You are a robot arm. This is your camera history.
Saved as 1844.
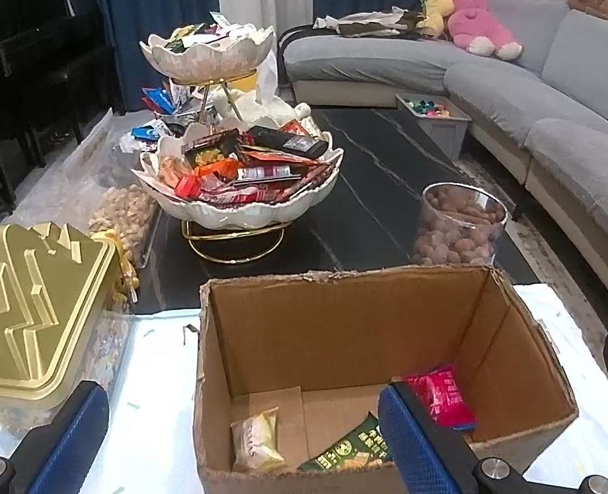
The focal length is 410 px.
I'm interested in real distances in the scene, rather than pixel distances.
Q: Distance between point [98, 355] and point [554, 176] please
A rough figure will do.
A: 126cm
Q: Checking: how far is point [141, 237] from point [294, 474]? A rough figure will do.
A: 46cm
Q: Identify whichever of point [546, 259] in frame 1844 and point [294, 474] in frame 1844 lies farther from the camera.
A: point [546, 259] in frame 1844
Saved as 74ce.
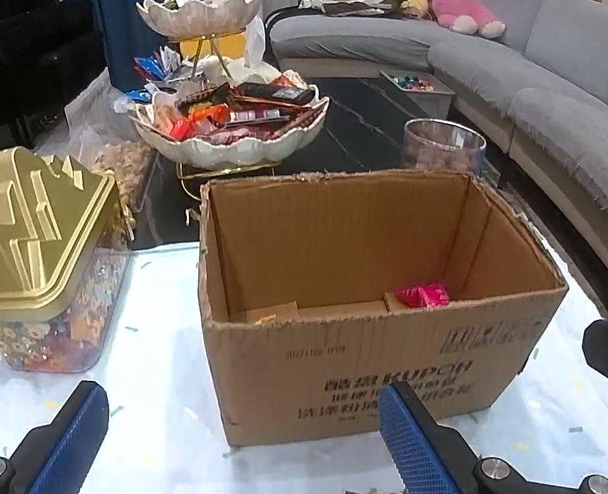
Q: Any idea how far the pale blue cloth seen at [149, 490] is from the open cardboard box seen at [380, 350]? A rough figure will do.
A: 21cm
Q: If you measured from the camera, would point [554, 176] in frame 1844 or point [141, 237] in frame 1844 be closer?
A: point [141, 237] in frame 1844
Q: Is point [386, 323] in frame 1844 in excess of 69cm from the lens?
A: no
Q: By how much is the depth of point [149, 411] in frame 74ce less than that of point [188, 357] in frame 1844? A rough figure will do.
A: 10cm
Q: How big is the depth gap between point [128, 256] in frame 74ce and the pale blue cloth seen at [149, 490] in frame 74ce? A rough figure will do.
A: 20cm
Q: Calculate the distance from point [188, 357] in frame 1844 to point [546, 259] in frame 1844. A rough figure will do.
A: 125cm
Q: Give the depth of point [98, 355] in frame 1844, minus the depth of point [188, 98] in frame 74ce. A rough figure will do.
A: -27cm
